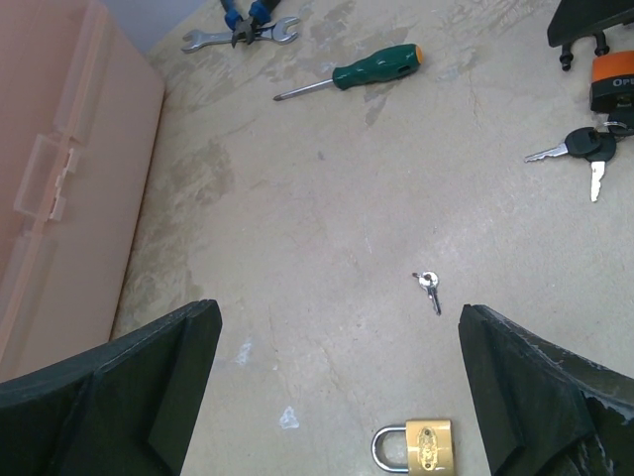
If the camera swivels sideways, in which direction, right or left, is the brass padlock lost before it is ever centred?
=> left
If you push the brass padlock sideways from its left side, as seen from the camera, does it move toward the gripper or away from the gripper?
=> away from the gripper
